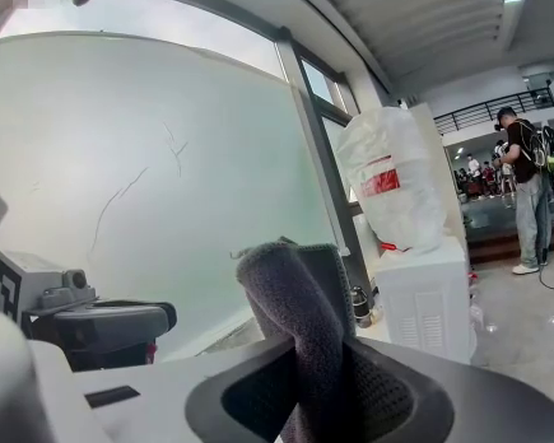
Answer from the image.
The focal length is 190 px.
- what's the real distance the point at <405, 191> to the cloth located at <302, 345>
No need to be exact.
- 0.54 m
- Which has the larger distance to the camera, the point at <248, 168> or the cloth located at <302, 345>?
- the point at <248, 168>
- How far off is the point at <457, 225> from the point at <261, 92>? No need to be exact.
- 1.97 m
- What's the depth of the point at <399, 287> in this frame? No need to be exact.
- 0.48 m
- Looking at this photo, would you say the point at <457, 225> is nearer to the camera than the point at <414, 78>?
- yes
